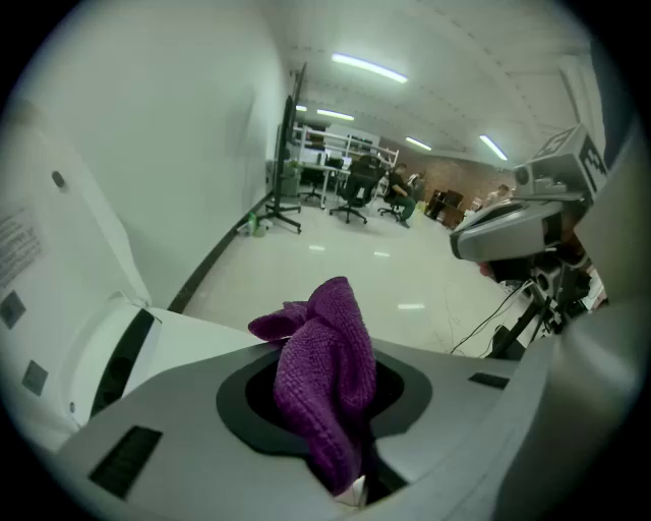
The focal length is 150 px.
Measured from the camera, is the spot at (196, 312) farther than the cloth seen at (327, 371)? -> yes
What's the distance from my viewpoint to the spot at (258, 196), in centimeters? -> about 201.0 centimeters
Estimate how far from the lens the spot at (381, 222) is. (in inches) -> about 102.4 inches
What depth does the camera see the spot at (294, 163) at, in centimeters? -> about 227.6 centimeters
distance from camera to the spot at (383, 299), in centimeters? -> about 118.4 centimeters
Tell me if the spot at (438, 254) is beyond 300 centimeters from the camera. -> no
